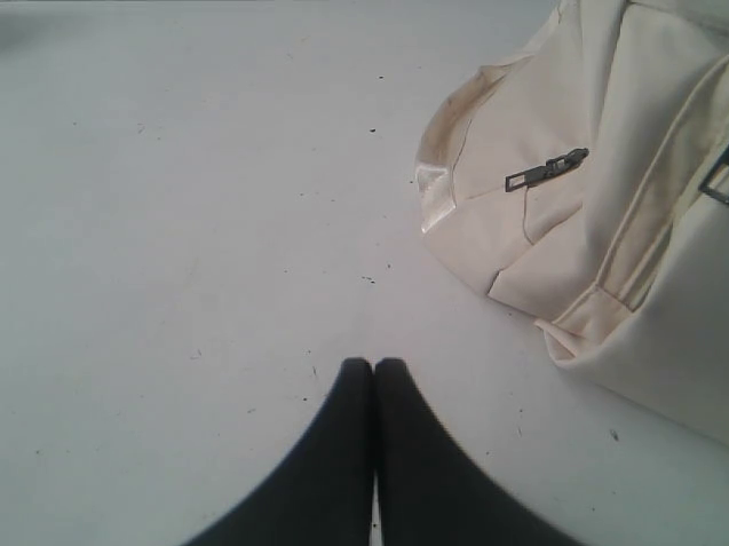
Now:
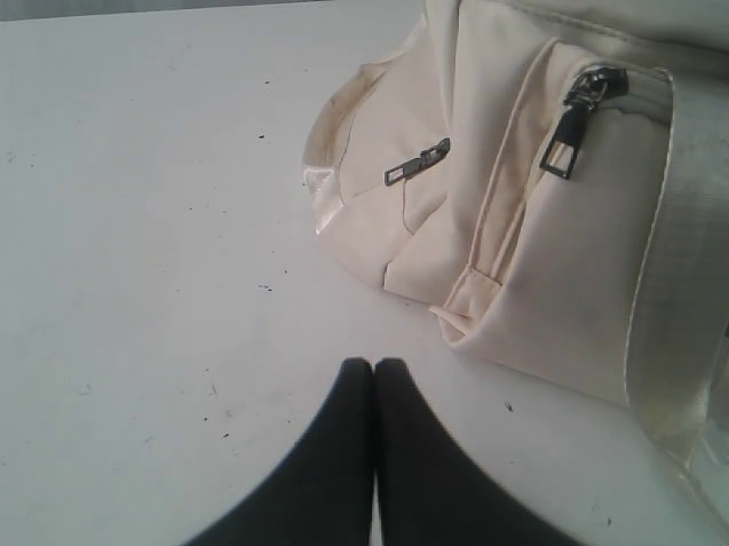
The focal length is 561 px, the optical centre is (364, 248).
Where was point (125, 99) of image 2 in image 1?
[245, 83]
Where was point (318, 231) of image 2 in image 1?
[425, 230]
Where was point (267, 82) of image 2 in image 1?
[381, 77]
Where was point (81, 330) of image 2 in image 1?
[195, 298]
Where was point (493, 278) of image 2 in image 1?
[621, 300]
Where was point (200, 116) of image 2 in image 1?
[315, 105]
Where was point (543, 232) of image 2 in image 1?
[692, 259]
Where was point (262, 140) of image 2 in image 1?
[373, 134]
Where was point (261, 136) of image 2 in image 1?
[372, 130]
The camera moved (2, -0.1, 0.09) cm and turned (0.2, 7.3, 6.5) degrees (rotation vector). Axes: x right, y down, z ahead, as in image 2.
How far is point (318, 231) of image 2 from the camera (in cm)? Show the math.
Same point in image 1: (425, 230)
Lens distortion: small
Without the rotation = (425, 230) rotated by (-0.2, -7.3, -6.5) degrees = (351, 229)
Parallax in x = 351 − 318 = 33 px
Pixels from centre = 351 − 364 = -13 px
Depth = (focal length × move right − pixels from centre × move ahead) / parallax = (561 × 2 − (-13) × 0.09) / 33 = (1122 − (-1.17)) / 33 = 1123.17 / 33 = 34.0 cm
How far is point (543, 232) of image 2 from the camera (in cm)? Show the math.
Same point in image 1: (692, 259)
Lens distortion: small
Without the rotation = (692, 259) rotated by (-0.2, -7.3, -6.5) degrees = (602, 229)
Parallax in x = 602 − 543 = 59 px
Pixels from centre = 602 − 364 = 238 px
Depth = (focal length × move right − pixels from centre × move ahead) / parallax = (561 × 2 − 238 × 0.09) / 59 = (1122 − 21.42) / 59 = 1100.58 / 59 = 18.7 cm
